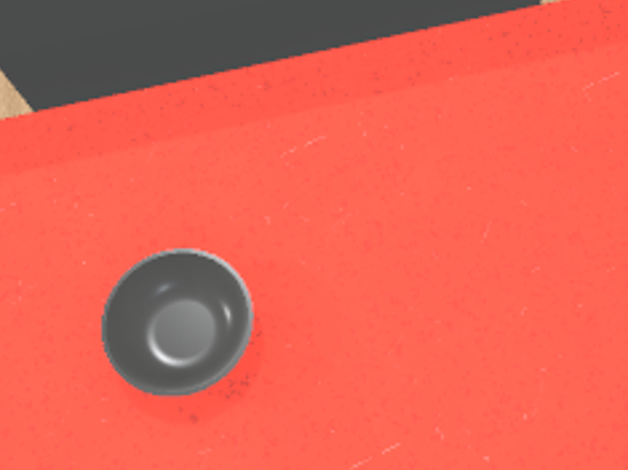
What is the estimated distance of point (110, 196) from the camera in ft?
2.11

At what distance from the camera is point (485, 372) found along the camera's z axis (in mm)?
579

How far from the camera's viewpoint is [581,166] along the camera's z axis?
621mm

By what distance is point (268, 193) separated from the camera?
2.078ft

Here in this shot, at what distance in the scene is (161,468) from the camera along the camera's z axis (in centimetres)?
57.7

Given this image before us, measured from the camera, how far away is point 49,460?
58.4 centimetres

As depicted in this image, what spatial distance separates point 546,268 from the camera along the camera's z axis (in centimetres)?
59.9

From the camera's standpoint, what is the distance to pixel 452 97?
0.65 m

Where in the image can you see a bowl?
(177, 321)
